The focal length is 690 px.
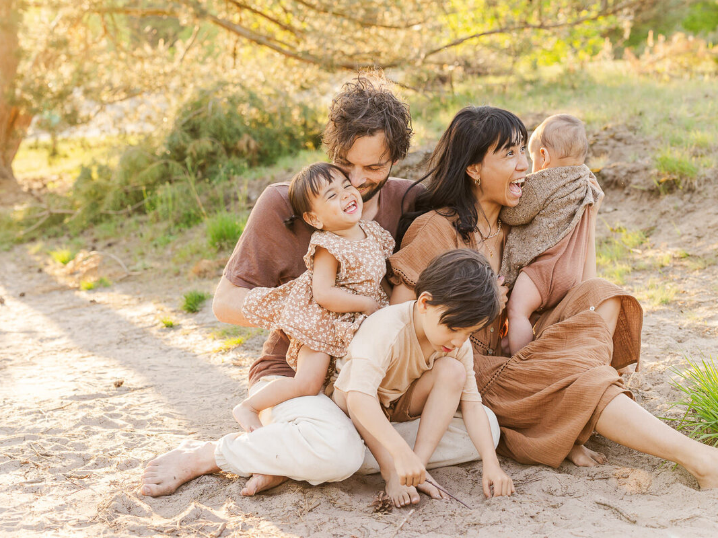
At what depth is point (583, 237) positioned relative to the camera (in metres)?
3.21

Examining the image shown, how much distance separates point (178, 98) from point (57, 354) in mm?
4624

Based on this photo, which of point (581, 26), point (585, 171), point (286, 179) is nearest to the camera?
point (585, 171)

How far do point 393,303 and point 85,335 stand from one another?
10.7 ft

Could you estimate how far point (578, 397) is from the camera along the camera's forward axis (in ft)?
8.65

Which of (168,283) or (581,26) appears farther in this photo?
(581,26)

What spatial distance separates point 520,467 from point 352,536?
88 cm

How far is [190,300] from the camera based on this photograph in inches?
220

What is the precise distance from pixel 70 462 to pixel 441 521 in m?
1.67

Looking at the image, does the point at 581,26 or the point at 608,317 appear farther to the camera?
the point at 581,26

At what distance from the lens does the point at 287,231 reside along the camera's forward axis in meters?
3.02

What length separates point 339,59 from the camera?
862 centimetres

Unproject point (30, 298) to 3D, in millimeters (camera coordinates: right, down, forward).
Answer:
(-3065, 273, 6388)

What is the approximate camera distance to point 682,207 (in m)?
5.50

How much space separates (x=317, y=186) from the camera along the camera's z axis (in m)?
2.72

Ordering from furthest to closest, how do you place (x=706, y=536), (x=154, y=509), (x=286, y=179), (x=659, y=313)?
(x=286, y=179) → (x=659, y=313) → (x=154, y=509) → (x=706, y=536)

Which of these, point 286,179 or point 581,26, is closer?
point 286,179

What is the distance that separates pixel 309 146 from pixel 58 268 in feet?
10.9

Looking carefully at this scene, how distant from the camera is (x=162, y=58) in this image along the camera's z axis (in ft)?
31.4

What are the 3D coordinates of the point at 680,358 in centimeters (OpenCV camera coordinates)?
(170, 47, 363)

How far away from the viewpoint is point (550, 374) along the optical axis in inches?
109

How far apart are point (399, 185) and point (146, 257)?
4.78 metres

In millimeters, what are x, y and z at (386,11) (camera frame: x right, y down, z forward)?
(341, -3182, 8478)
